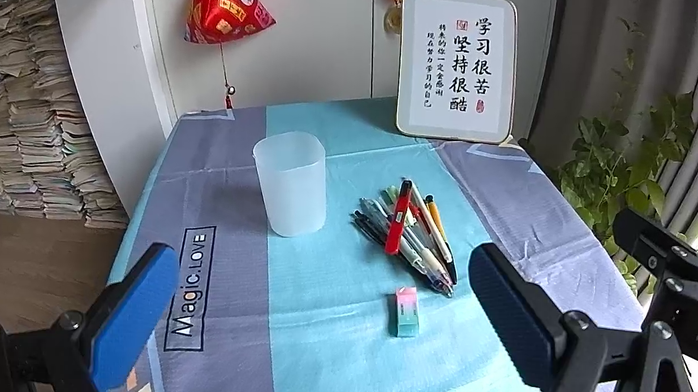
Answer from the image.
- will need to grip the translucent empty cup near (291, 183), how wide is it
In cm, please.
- Roughly 6.9 cm
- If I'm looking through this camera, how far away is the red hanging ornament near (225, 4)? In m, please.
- Roughly 0.608 m
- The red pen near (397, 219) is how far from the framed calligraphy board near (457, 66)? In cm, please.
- Roughly 28.5 cm
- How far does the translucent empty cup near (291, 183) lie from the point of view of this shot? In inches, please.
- Roughly 13.3 in
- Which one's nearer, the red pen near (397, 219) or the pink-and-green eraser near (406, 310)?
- The pink-and-green eraser
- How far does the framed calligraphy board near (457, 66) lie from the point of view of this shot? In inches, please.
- Roughly 20.3 in
